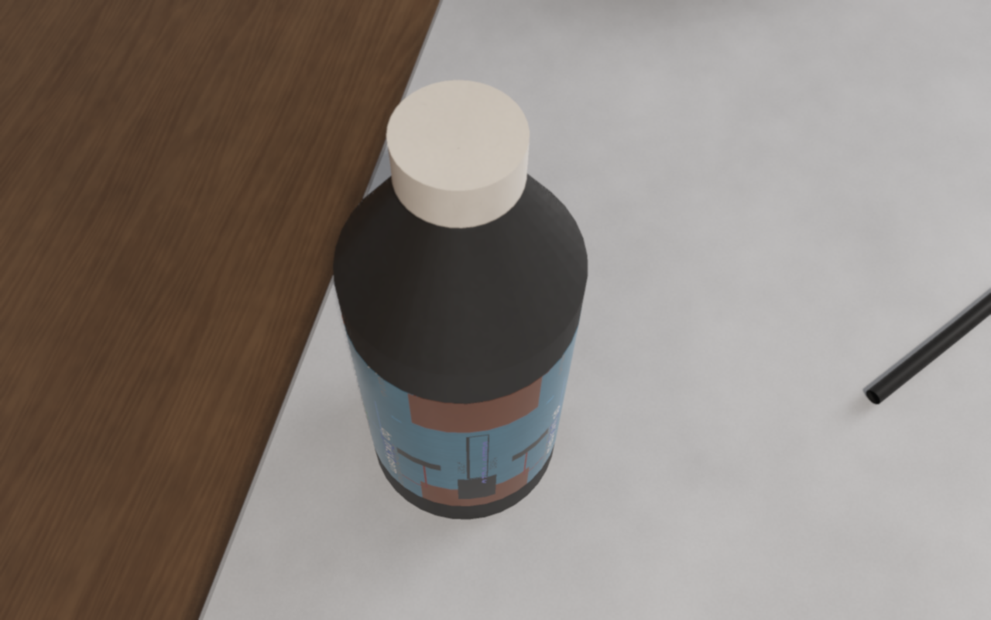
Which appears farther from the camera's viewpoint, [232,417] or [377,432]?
[232,417]

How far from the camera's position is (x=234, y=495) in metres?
0.950

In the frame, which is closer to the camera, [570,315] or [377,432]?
[570,315]

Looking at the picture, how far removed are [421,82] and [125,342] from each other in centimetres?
73.2

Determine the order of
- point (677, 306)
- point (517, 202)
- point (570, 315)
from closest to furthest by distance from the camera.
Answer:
point (517, 202) → point (570, 315) → point (677, 306)

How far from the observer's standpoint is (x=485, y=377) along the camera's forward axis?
226mm

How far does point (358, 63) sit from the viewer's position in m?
1.247

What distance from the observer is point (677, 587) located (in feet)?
1.022

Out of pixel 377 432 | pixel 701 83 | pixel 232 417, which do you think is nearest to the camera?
pixel 377 432

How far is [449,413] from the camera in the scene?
0.243 m

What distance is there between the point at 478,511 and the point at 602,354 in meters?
0.079

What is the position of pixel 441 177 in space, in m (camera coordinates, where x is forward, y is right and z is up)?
(0.191, -0.011, 0.027)

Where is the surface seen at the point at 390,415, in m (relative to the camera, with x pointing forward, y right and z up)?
(0.260, -0.029, -0.029)

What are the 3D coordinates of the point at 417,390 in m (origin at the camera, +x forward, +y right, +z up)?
(0.235, -0.020, -0.020)

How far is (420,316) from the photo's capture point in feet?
0.714

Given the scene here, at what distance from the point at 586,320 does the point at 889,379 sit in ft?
0.370

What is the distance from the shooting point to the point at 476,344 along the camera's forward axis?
0.220m

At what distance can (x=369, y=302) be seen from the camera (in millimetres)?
224

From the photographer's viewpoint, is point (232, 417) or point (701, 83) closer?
point (701, 83)

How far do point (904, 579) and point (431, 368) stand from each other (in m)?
0.193

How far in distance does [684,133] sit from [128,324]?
2.655ft

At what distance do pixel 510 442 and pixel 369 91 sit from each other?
1022 mm

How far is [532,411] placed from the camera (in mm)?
259
